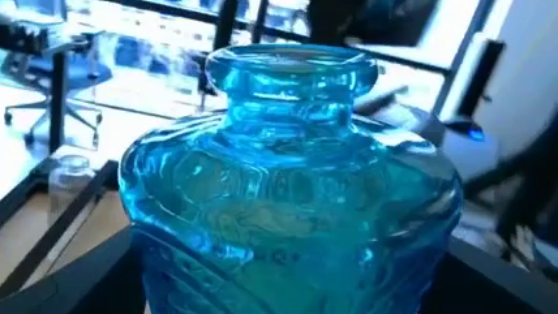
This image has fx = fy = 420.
[request] From this vantage point, how far off is point <441, 313>?
[reply] 92 mm from the camera.
[request] How far away does point <533, 245> sit from the point where this was shot?
[reply] The depth is 654 mm.
[request] Estimate the camera's range to point <454, 97>.
[reply] Approximately 2563 mm.
[request] Is point <532, 171> less than 260 mm away from where the picture was taken? Yes or no?
[reply] No
[request] what depth is point <271, 90> at
[reply] It's 79 mm away.
